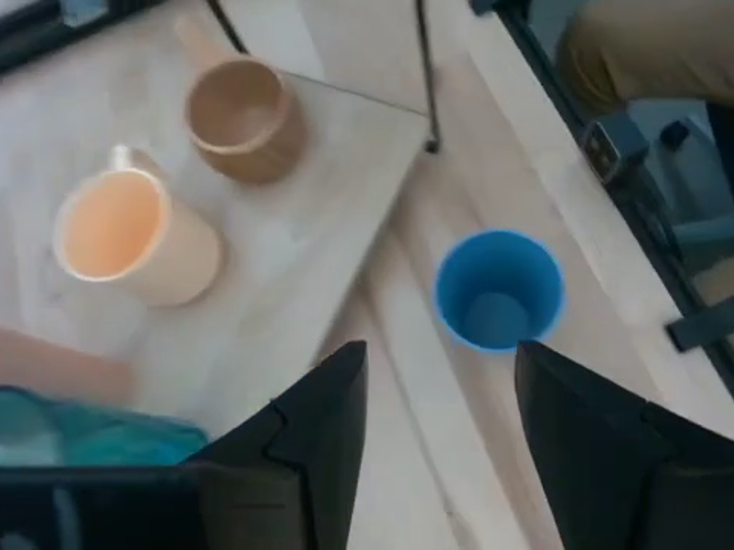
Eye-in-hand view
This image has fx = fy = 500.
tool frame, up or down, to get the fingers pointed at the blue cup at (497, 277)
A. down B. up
A
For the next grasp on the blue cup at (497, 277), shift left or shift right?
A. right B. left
A
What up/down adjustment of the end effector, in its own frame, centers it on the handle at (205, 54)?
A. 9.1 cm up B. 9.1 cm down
A
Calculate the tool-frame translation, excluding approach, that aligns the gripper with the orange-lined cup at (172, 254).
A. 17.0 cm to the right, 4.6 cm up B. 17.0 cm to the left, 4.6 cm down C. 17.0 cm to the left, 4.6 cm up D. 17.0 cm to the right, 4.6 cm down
B
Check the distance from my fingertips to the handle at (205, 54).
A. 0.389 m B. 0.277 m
A
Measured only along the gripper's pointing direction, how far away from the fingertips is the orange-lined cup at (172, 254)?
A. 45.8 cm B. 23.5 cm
B
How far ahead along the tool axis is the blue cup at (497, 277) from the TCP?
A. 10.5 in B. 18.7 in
A
